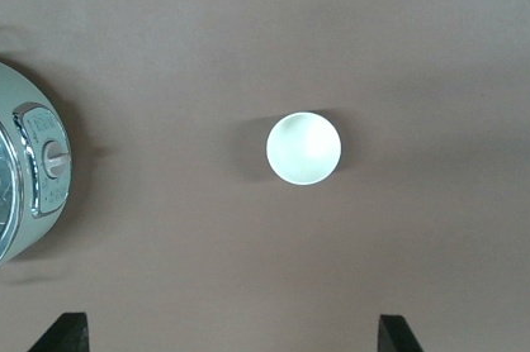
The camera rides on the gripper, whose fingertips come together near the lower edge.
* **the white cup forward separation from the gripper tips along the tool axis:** 0.373 m.
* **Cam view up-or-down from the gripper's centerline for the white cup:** Up.
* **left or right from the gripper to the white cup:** Right.
